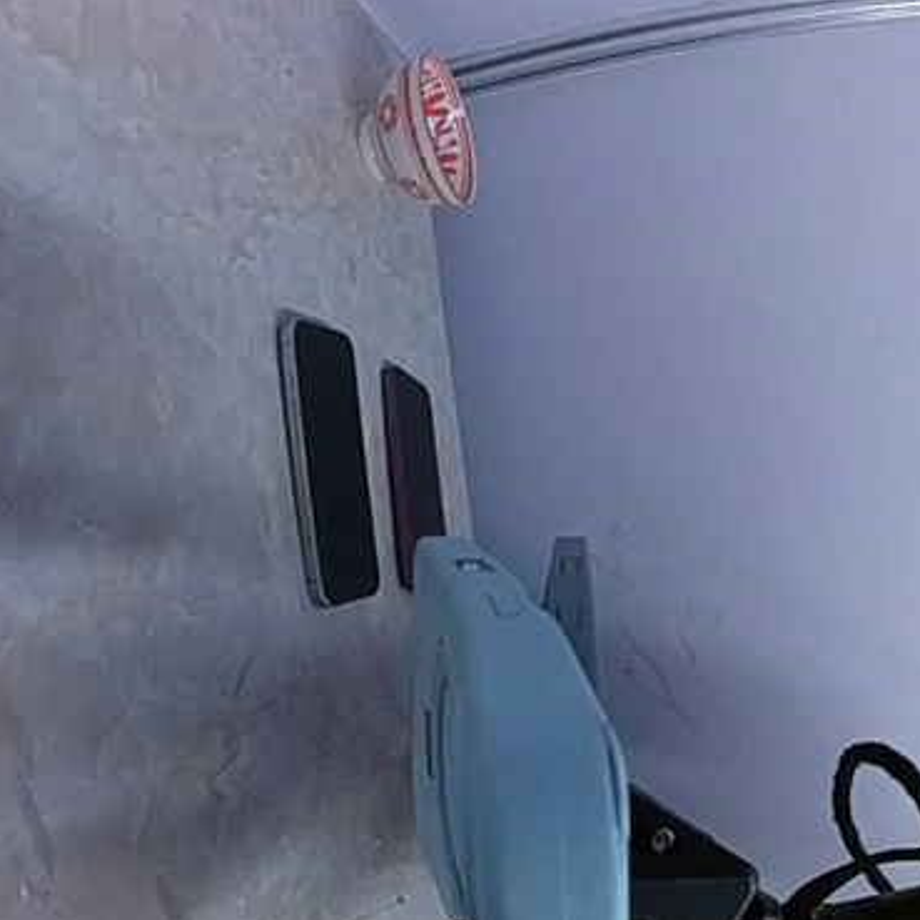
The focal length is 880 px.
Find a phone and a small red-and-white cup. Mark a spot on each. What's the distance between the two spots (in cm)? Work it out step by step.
Phone: at (317, 355), depth ≈ 44.4 cm
Small red-and-white cup: at (417, 143), depth ≈ 52.6 cm
Offset in the image plane ≈ 15.9 cm
Depth offset = 52.6 - 44.4 = 8.2 cm
Straight-line distance = √(offset in the image plane² + depth offset²) = √(15.9² + 8.2²) = 17.9 cm
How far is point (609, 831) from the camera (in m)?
0.068
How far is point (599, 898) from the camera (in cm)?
6.7
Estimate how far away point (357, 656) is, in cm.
46.1
